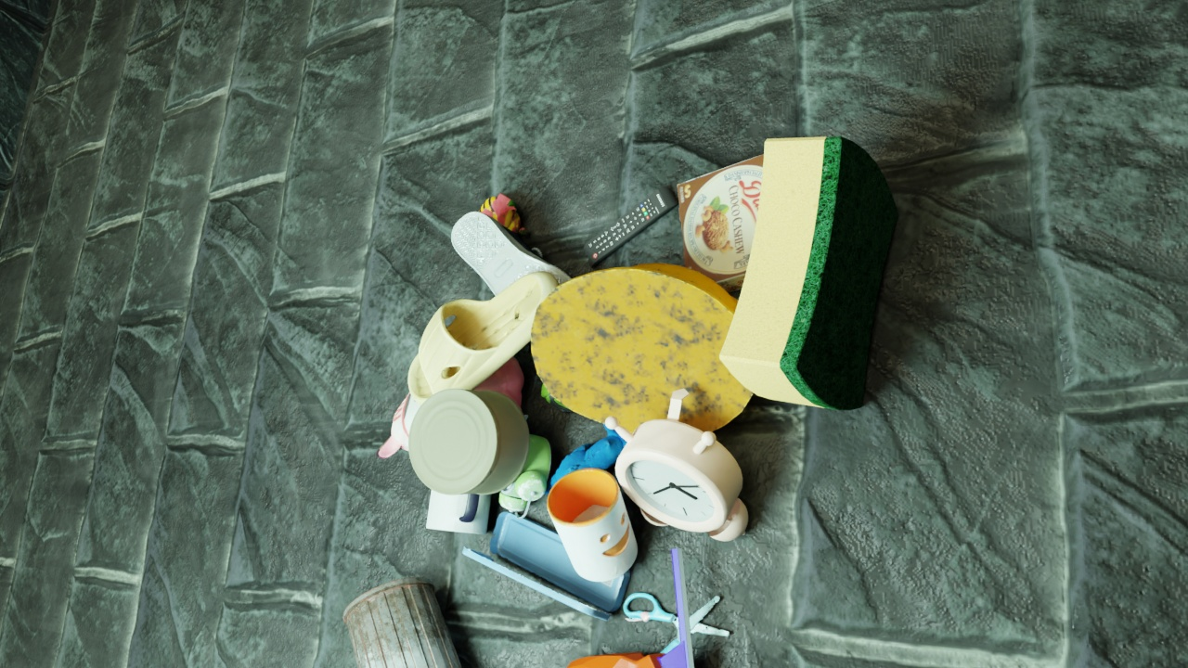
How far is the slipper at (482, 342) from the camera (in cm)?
107.0
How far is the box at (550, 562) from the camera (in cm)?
102.7
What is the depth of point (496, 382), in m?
1.115
